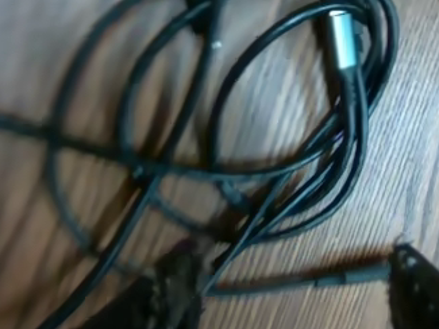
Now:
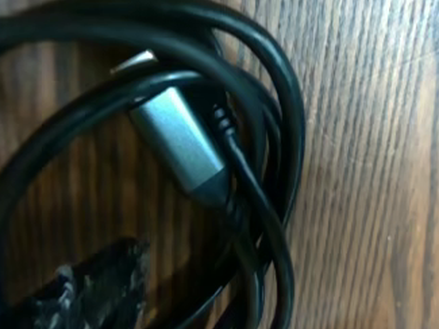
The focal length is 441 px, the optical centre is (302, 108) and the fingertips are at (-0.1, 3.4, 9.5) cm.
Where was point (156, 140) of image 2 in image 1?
[334, 38]
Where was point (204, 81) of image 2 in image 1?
[362, 15]
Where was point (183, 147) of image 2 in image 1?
[342, 45]
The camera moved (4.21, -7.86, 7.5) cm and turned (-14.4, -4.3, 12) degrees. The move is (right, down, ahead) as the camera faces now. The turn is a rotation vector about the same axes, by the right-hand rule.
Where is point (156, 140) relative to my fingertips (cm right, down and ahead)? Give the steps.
Same point in image 1: (334, 38)
Lens distortion: small
Without the rotation = (334, 38) rotated by (14.4, 4.3, -12) degrees = (342, -93)
Shift in y = -93 - 140 = -233 px
Pixels from centre = -93 - 108 = -201 px
Depth = (focal length * move down - pixels from centre * move ahead) / shift = (441 * (-7.86) - (-201) * 7.5) / (-233) = (-3466.26 - (-1507.5)) / (-233) = -1958.76 / (-233) = 8.4 cm
Right of the camera = (x - centre x) * depth / focal length = (156 - 302) * 8.4 / 441 = -2.8 cm
Down from the camera = (y - centre y) * depth / focal length = (140 - 108) * 8.4 / 441 = 0.6 cm
Offset = (right, down, depth) - fingertips = (-2.8, 0.6, 8.4) - (-0.1, 3.4, 9.5) = (-2.7, -2.8, -1.1) cm
Would the fingertips close on that exact spot? no
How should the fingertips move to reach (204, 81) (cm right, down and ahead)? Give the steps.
Same point in image 1: (362, 15)
Lens distortion: small
Without the rotation = (362, 15) rotated by (14.4, 4.3, -12) degrees = (368, -127)
Shift in y = -127 - 81 = -208 px
Pixels from centre = -127 - 108 = -235 px
Depth = (focal length * move down - pixels from centre * move ahead) / shift = (441 * (-7.86) - (-235) * 7.5) / (-208) = (-3466.26 - (-1762.5)) / (-208) = -1703.76 / (-208) = 8.2 cm
Right of the camera = (x - centre x) * depth / focal length = (204 - 302) * 8.2 / 441 = -1.8 cm
Down from the camera = (y - centre y) * depth / focal length = (81 - 108) * 8.2 / 441 = -0.5 cm
Offset = (right, down, depth) - fingertips = (-1.8, -0.5, 8.2) - (-0.1, 3.4, 9.5) = (-1.7, -3.9, -1.3) cm
Would the fingertips close on that exact spot? no
